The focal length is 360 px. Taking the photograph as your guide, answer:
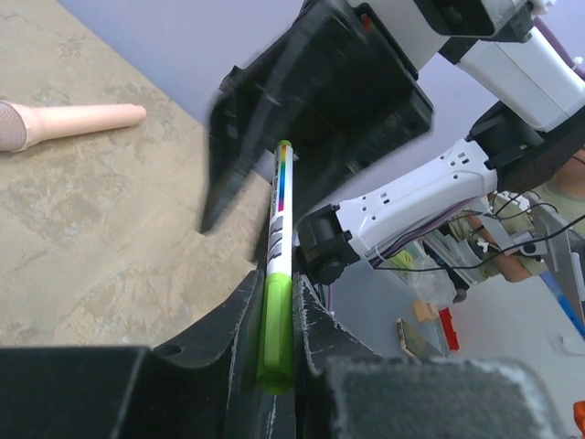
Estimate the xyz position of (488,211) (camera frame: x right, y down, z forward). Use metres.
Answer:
(0.419, -0.023, 0.779)

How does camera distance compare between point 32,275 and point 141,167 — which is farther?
point 141,167

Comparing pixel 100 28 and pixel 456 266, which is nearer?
pixel 100 28

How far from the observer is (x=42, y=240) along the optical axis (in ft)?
1.119

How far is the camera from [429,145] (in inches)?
27.48

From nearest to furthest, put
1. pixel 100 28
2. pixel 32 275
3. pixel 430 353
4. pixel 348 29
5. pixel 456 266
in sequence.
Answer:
pixel 348 29
pixel 32 275
pixel 100 28
pixel 430 353
pixel 456 266

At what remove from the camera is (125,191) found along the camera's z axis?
1.480 ft

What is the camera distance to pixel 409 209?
17.91 inches

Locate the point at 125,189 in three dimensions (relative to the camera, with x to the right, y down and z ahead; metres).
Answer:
(-0.221, -0.042, 0.453)

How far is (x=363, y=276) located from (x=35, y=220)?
0.610 m

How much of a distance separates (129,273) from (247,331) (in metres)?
0.340

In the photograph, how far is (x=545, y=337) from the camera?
202.4 cm

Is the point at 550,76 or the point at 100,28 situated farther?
the point at 100,28

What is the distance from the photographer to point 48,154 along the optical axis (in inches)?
15.80

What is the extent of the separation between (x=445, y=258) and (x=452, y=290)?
0.450 m

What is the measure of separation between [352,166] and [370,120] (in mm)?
27

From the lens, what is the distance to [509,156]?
406 mm

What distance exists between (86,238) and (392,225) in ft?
1.181

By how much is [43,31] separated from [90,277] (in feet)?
1.318

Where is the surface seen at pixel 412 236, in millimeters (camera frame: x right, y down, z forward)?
(258, 32, 802)

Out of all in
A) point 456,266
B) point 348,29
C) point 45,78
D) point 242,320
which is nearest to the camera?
point 242,320

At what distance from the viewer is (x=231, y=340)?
0.080 meters

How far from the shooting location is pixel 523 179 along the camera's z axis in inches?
16.47
